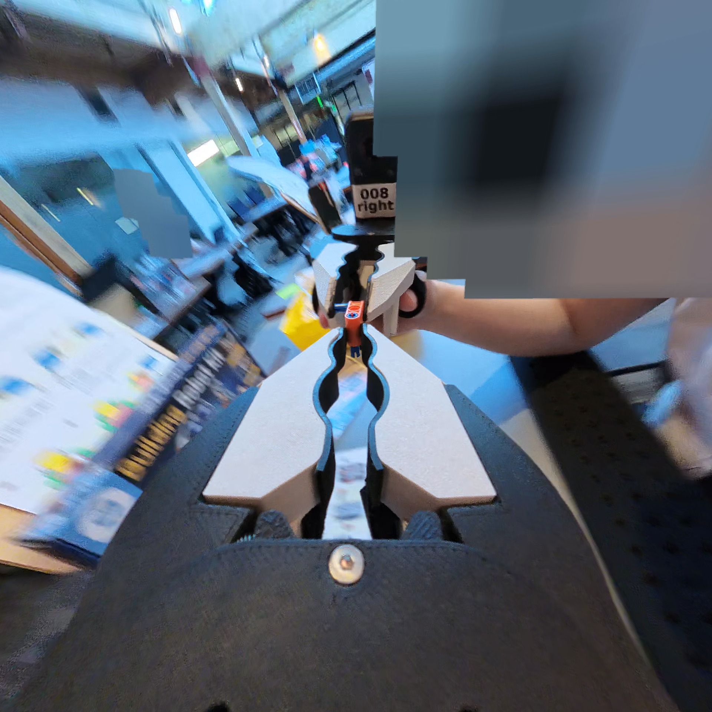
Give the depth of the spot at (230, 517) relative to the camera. 61 mm
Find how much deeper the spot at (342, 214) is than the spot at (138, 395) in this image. 767 mm
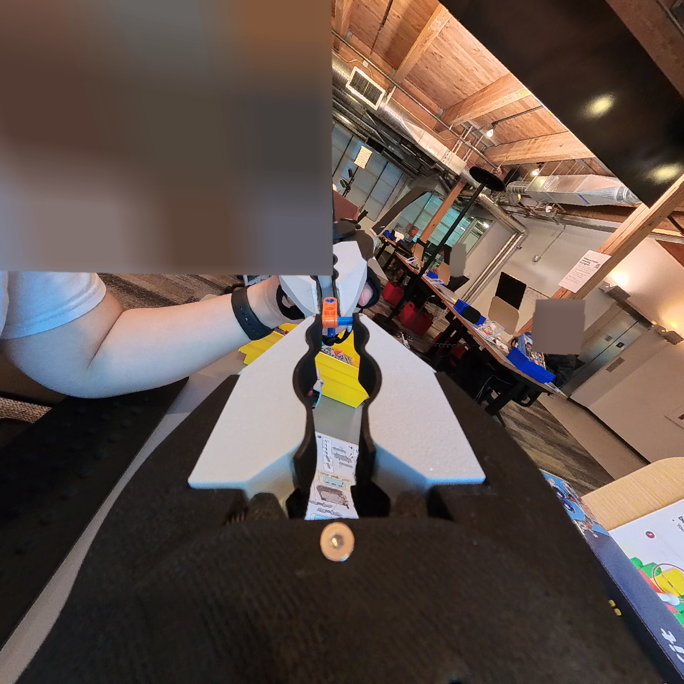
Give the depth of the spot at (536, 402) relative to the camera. 4753 mm
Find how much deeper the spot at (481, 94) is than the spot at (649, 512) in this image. 4106 mm
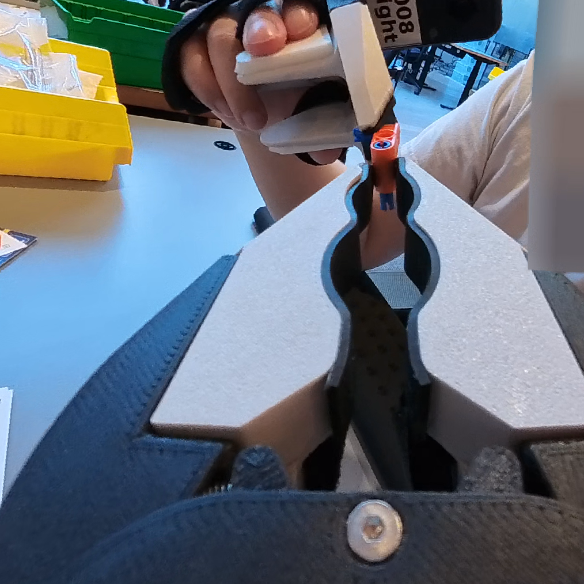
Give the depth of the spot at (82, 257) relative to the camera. 479 mm
